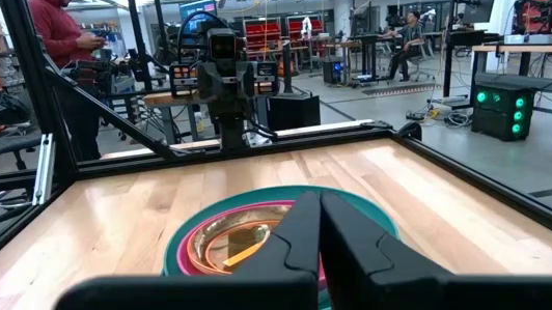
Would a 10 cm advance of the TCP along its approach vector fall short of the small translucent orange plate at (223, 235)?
yes
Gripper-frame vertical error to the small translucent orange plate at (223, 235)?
down: 16.4 cm
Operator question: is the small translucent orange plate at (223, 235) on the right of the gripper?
no
